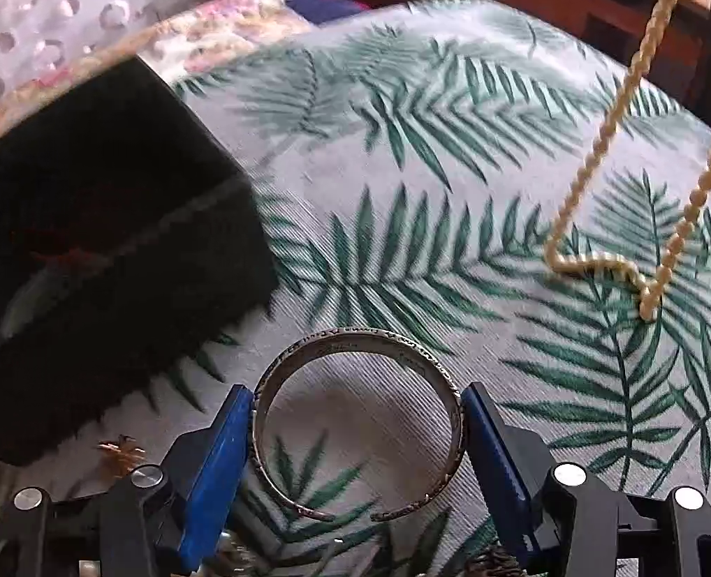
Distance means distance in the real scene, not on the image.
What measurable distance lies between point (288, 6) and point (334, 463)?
122.8 centimetres

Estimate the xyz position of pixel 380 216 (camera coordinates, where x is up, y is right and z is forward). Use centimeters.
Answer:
(2.9, 1.0, 17.3)

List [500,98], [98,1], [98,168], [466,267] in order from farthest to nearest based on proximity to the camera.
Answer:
1. [98,1]
2. [500,98]
3. [98,168]
4. [466,267]

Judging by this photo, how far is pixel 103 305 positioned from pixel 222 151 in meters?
0.053

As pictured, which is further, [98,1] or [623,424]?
[98,1]

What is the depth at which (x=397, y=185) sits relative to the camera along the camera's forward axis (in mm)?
183

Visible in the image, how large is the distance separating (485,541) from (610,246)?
0.130 m

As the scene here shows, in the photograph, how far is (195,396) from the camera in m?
0.134

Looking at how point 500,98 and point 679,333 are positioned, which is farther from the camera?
point 500,98

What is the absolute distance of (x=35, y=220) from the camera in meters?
0.168

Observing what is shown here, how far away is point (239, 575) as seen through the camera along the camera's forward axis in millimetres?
102

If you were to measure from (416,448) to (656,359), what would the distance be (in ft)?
0.325

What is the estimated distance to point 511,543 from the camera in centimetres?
7.0

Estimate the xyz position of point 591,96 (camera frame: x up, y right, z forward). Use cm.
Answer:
(12.5, 15.3, 22.9)

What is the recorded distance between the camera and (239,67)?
25.2cm

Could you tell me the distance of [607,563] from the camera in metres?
0.049

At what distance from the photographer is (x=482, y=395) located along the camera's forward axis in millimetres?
105

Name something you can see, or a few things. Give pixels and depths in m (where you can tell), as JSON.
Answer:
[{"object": "silver engraved cuff bangle", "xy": [356, 431]}, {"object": "open black square box", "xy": [79, 254], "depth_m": 0.165}]
